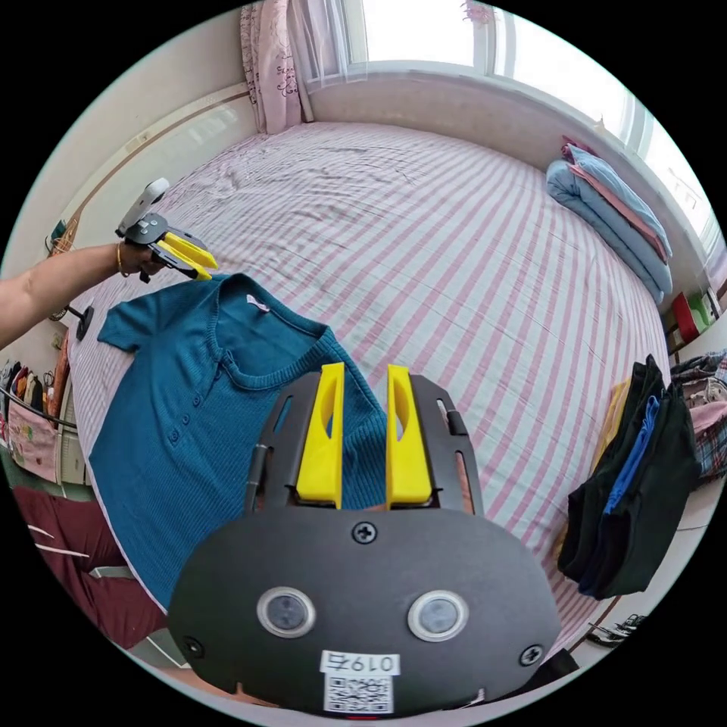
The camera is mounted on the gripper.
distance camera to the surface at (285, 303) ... 30 centimeters.
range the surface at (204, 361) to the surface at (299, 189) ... 50 centimeters.
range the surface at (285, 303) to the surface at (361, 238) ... 18 centimeters.
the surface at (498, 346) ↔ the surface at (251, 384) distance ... 34 centimeters.
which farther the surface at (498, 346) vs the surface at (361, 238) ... The surface at (361, 238).
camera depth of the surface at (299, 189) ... 43 centimeters.
